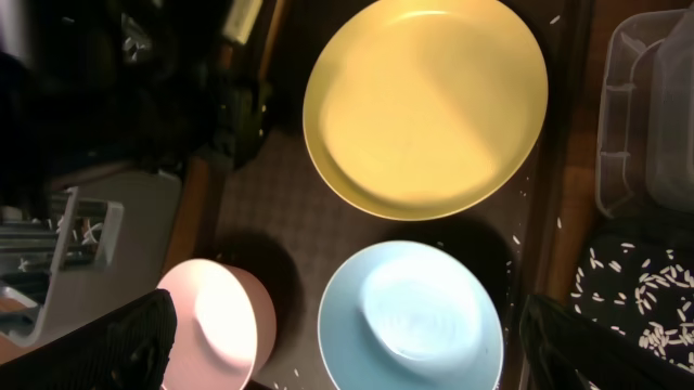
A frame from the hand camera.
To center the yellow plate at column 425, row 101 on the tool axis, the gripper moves 64mm to the right and 21mm up.
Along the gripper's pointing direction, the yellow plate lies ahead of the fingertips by 216mm.
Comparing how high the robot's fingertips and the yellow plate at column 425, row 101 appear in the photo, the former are lower.
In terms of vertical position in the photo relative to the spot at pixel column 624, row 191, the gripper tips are further down.
